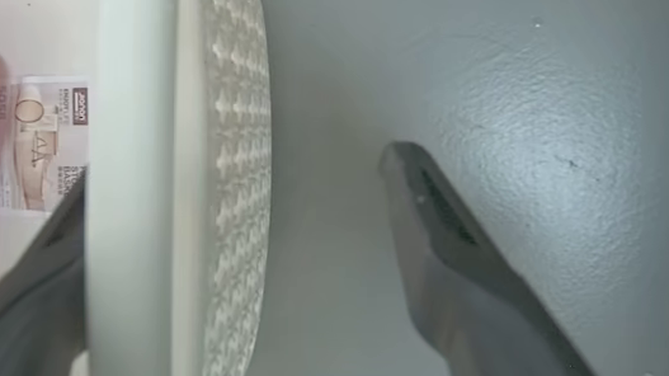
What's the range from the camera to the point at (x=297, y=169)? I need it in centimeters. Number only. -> 28.7
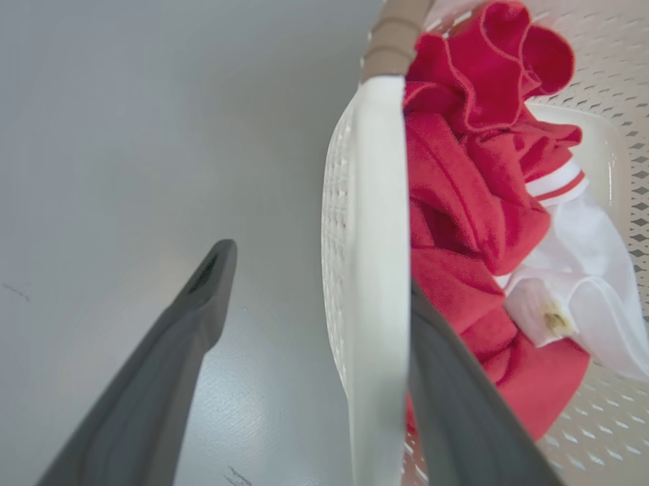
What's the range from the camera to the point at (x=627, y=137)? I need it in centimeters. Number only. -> 24.1
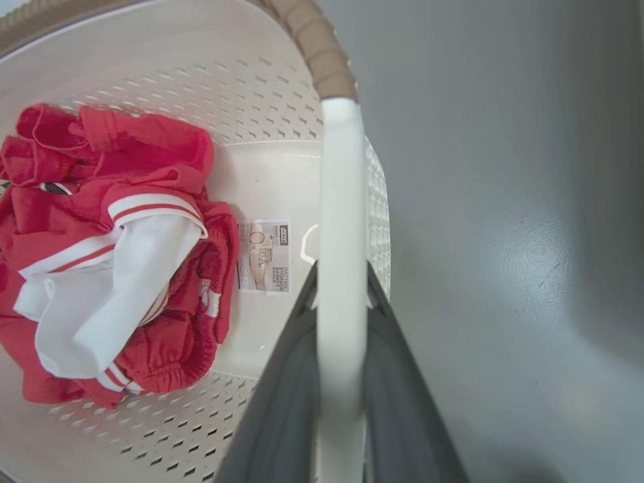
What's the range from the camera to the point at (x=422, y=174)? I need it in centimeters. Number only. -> 28.7
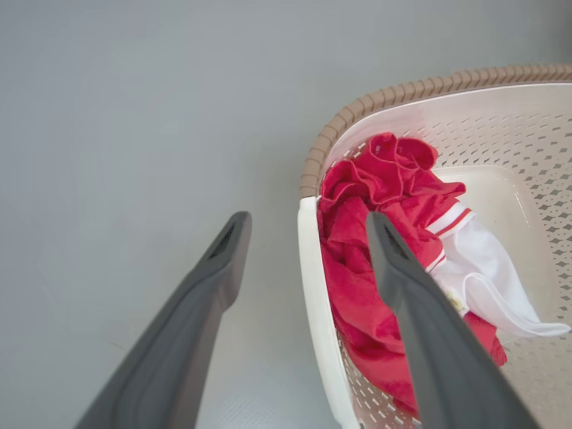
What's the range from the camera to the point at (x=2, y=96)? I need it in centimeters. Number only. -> 39.0
